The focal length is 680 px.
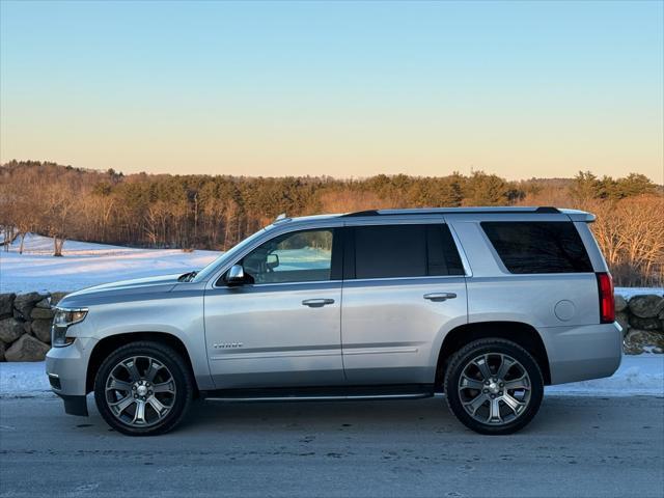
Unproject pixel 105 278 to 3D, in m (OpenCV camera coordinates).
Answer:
(-13.25, 1.73, 39.81)

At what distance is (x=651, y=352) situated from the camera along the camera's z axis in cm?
967

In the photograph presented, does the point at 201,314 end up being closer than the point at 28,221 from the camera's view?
Yes

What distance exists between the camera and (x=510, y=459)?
5359 millimetres

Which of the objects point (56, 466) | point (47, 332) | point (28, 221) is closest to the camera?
point (56, 466)

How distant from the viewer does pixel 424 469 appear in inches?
202

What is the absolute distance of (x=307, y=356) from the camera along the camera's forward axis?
19.2ft

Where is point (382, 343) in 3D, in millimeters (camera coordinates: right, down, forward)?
(433, 816, 5855)

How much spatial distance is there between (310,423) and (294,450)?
0.82m

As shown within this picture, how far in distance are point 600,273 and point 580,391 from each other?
7.20ft

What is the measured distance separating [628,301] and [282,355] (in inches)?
244

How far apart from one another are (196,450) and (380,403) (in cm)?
231

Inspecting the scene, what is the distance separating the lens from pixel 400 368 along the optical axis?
5.89 meters

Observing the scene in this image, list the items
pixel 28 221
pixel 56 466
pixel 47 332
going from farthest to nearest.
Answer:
1. pixel 28 221
2. pixel 47 332
3. pixel 56 466

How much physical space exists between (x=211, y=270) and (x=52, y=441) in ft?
6.64

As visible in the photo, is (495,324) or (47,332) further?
(47,332)

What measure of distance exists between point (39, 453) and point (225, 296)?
1980mm

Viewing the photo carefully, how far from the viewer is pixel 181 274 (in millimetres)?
6953

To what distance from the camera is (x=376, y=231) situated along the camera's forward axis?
20.0 ft

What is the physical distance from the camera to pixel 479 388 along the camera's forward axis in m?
5.92

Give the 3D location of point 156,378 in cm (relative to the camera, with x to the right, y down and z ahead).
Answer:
(-154, 113, 595)

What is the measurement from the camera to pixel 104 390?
5.88 meters
